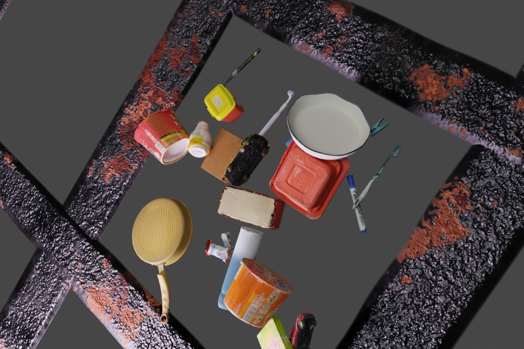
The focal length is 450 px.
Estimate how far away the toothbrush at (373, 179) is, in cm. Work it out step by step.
Edges: (399, 146), (353, 208)
Actual size across the line of sight ≈ 18.9 cm
Size in pixels = √((399 - 353)² + (208 - 146)²) = 77 px
Depth = focal length · actual size / size in pixels = 450 · 18.9 / 77 = 110.5 cm
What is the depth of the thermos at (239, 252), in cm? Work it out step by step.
Edges: (253, 228), (224, 309)
Actual size across the line of sight ≈ 22.5 cm
Size in pixels = √((253 - 224)² + (309 - 228)²) = 86 px
Depth = focal length · actual size / size in pixels = 450 · 22.5 / 86 = 117.7 cm
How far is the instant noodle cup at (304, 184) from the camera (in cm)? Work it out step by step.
Edges: (344, 158), (312, 219)
Actual size across the line of sight ≈ 17.1 cm
Size in pixels = √((344 - 312)² + (219 - 158)²) = 69 px
Depth = focal length · actual size / size in pixels = 450 · 17.1 / 69 = 111.5 cm
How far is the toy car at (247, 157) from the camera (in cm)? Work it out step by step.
Edges: (263, 136), (228, 183)
Actual size across the line of sight ≈ 15.8 cm
Size in pixels = √((263 - 228)² + (183 - 136)²) = 59 px
Depth = focal length · actual size / size in pixels = 450 · 15.8 / 59 = 120.5 cm
